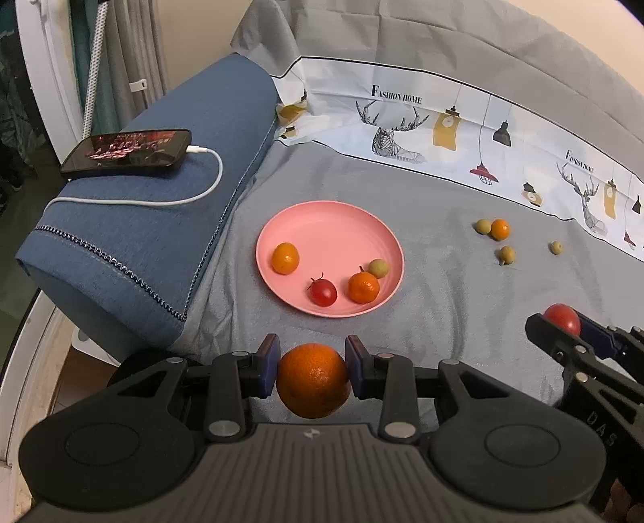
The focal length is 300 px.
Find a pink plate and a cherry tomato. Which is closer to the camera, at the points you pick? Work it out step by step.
Pink plate: pixel (322, 225), depth ≈ 43.6 cm
Cherry tomato: pixel (323, 293), depth ≈ 34.9 cm
Depths: 34.9 < 43.6
Answer: cherry tomato
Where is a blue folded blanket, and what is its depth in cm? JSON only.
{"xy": [173, 225], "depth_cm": 27.1}
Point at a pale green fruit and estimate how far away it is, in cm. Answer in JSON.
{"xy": [379, 268], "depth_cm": 38.1}
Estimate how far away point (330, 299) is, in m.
0.351
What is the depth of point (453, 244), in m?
0.447
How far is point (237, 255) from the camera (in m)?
0.374
